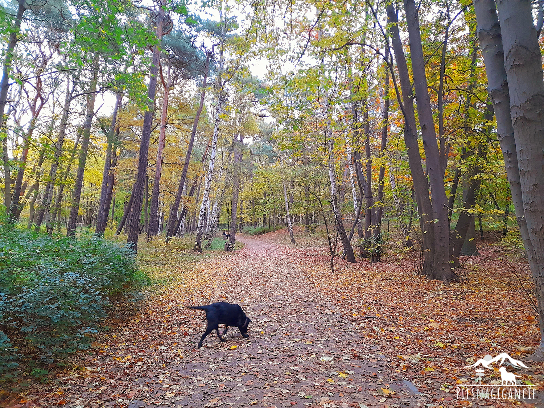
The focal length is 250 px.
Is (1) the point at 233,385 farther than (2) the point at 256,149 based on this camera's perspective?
No

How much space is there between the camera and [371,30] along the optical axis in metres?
7.13

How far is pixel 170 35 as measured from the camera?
13164mm

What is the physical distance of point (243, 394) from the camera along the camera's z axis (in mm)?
2875

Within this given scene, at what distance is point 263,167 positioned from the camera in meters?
29.9

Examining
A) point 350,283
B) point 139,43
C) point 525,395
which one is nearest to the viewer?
point 525,395

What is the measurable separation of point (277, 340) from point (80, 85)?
499 inches

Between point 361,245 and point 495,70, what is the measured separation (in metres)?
9.15

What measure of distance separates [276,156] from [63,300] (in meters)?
28.4

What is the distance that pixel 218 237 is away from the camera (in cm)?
2959

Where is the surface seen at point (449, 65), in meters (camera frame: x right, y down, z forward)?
(6.75, -5.26, 9.30)

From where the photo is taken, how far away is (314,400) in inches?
104

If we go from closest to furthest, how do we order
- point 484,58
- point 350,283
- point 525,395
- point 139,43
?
point 525,395 → point 484,58 → point 139,43 → point 350,283

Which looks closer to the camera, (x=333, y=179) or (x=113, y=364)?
(x=113, y=364)

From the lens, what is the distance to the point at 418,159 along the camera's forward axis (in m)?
7.13

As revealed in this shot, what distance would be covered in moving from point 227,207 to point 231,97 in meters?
24.3

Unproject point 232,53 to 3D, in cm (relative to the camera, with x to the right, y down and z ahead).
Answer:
(-95, -362, 589)

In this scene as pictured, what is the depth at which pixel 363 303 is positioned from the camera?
226 inches

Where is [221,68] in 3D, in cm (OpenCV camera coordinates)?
(-298, -800, 1442)

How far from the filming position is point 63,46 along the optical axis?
6.44 metres

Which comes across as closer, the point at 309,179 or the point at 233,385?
the point at 233,385

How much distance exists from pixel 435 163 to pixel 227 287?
6937mm

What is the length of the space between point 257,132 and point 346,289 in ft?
47.8
